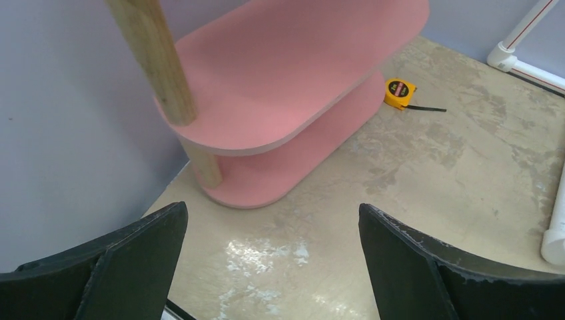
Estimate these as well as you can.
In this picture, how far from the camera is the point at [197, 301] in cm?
38.8 cm.
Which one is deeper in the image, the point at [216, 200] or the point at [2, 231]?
The point at [216, 200].
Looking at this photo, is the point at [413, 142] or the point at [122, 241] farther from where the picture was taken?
The point at [413, 142].
